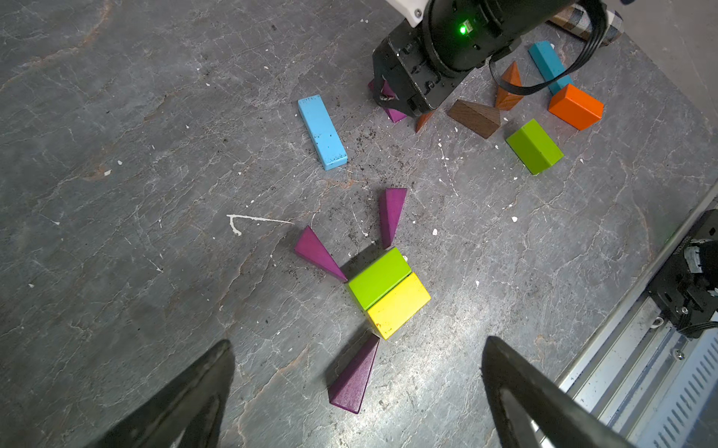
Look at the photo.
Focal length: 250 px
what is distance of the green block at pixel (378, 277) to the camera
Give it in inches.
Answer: 9.4 inches
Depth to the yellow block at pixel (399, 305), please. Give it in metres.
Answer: 0.236 metres
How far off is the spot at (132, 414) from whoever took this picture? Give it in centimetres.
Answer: 6.1 centimetres
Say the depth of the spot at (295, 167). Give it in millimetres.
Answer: 288 millimetres
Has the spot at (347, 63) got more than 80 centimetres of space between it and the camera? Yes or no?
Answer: no
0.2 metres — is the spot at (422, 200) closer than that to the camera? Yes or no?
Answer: no
